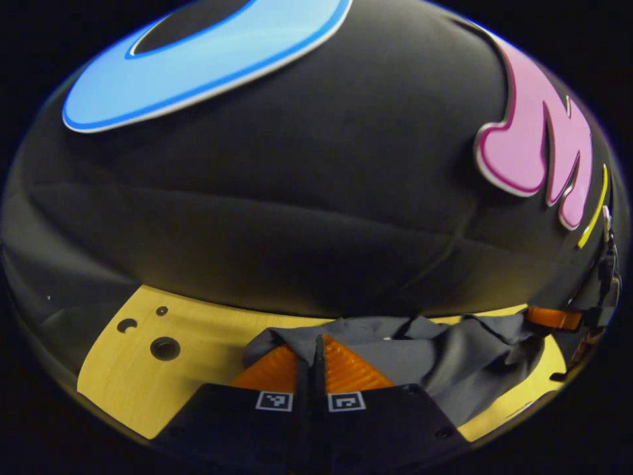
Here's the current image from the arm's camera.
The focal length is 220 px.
Measured from the camera, the spot at (x=241, y=266) is 21 cm away.
Ranking the spot at (x=297, y=109) and the spot at (x=349, y=256) by depth, the farther comes out as the spot at (x=349, y=256).
Of the spot at (x=194, y=260) and the spot at (x=333, y=180), the camera is farther from the spot at (x=194, y=260).
